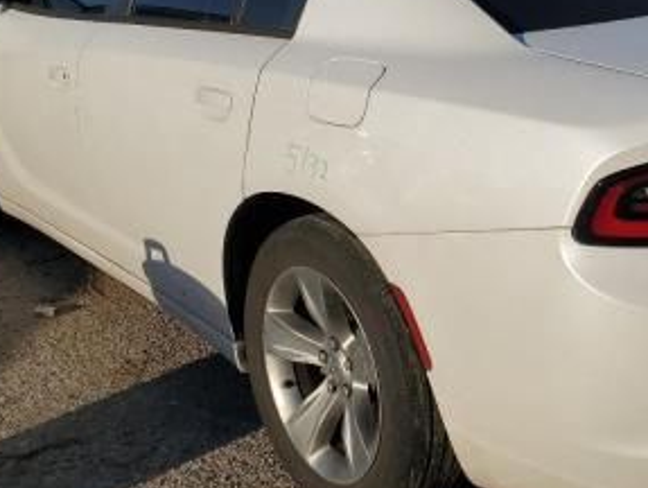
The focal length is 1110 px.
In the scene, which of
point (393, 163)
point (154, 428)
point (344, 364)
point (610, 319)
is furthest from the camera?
point (154, 428)

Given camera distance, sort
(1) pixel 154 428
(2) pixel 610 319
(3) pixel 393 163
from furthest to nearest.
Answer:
(1) pixel 154 428, (3) pixel 393 163, (2) pixel 610 319

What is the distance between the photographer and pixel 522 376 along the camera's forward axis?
2.03 meters

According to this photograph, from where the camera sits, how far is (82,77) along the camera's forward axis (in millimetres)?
3551

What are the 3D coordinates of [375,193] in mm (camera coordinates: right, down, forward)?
(107, -104, 2271)

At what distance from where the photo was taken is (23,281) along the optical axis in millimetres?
4595

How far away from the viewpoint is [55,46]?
12.3 feet

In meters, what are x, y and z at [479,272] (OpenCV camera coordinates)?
(0.29, 0.05, 2.04)

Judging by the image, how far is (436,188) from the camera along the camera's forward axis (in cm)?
212

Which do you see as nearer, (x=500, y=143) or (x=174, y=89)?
(x=500, y=143)

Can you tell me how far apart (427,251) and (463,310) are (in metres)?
0.14

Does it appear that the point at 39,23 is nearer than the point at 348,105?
No

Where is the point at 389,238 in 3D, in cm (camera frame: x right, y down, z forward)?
(13, -1, 224)

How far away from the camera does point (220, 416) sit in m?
3.34

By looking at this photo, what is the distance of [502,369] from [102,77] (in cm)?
183

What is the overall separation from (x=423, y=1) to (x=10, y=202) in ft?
7.99

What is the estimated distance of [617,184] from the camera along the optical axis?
1.84 meters

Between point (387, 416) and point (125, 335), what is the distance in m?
1.80

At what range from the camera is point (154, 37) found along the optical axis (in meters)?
3.23

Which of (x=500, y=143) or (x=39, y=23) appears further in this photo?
(x=39, y=23)

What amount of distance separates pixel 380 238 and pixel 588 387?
56 centimetres

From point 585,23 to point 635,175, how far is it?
69 cm

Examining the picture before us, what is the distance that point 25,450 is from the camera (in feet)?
10.8
